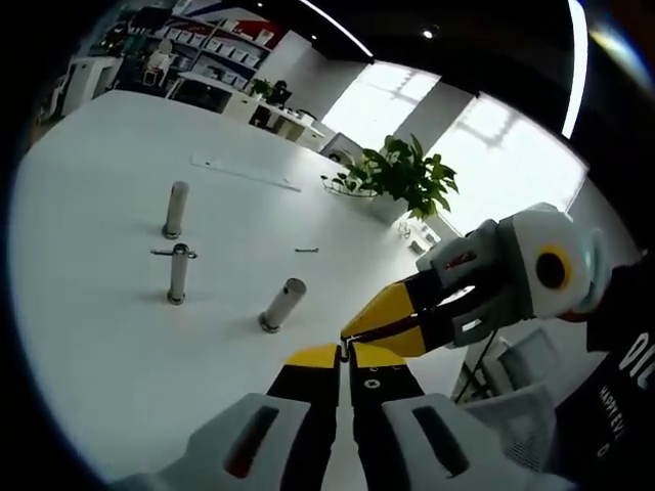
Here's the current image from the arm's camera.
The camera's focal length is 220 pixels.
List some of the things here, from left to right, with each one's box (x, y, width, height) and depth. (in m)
- metal cylinder: [162, 181, 27, 58], 0.191 m
- white desk: [166, 72, 158, 69], 2.096 m
- metal cylinder: [167, 243, 22, 62], 0.150 m
- green potted plant: [251, 79, 21, 20], 2.410 m
- metal cylinder: [259, 278, 48, 55], 0.179 m
- green potted plant: [321, 135, 137, 89], 0.747 m

